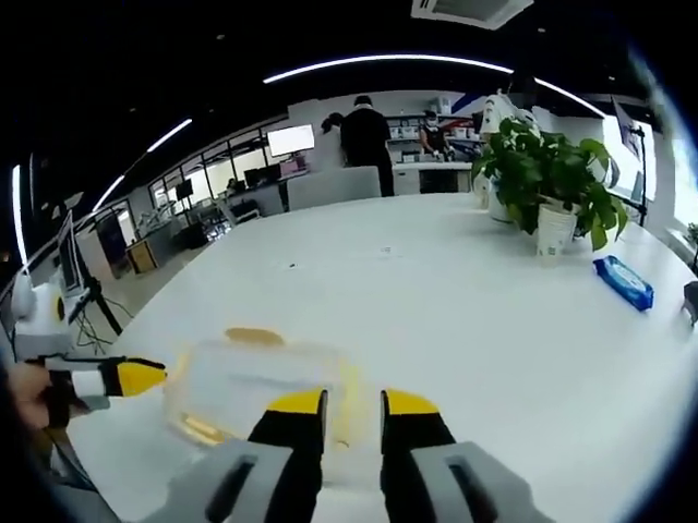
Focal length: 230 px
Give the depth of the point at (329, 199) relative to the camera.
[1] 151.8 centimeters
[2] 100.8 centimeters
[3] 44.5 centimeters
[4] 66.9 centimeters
2
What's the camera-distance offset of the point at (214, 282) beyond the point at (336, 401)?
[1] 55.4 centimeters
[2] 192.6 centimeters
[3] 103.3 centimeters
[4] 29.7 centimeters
4
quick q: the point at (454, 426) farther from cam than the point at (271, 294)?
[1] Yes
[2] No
2
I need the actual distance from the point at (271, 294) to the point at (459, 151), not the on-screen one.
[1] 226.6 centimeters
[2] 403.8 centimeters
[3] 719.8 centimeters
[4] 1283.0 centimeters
2
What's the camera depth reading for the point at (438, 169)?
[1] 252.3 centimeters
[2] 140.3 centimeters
1
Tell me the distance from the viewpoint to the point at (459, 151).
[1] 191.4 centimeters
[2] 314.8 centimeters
2
